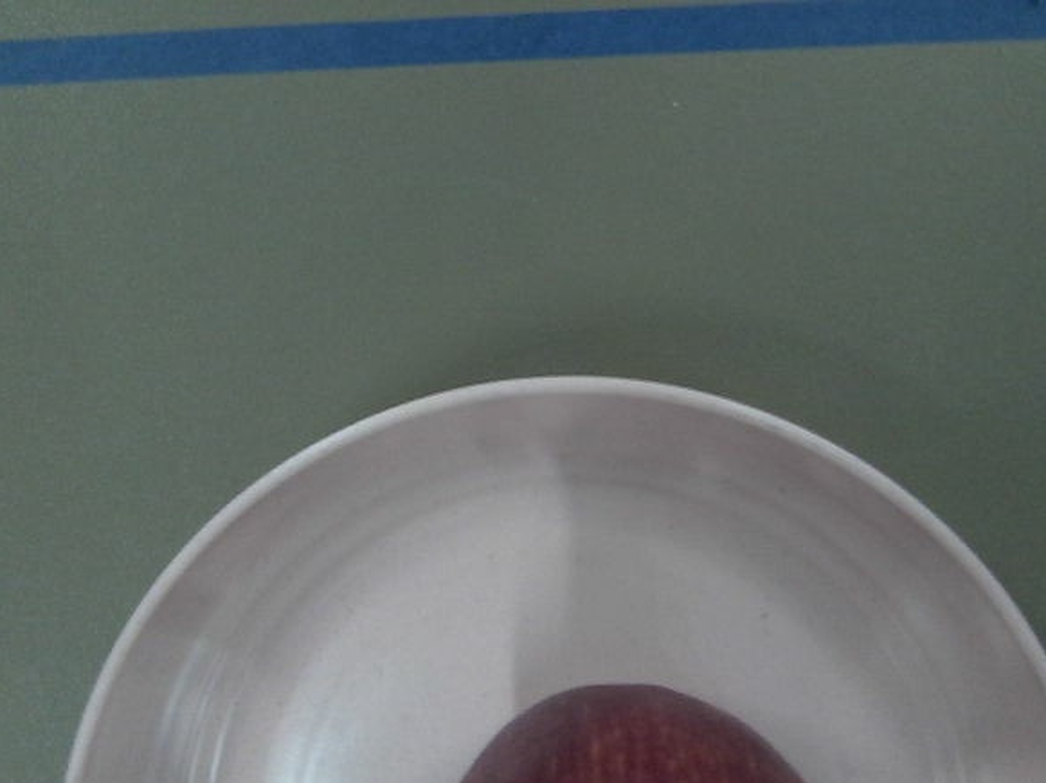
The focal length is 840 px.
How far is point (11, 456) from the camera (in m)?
0.188
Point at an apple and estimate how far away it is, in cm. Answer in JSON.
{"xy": [609, 773], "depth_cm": 12.2}
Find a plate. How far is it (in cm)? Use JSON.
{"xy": [490, 548], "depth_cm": 17.8}
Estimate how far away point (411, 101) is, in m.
0.181
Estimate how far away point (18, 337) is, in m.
0.187
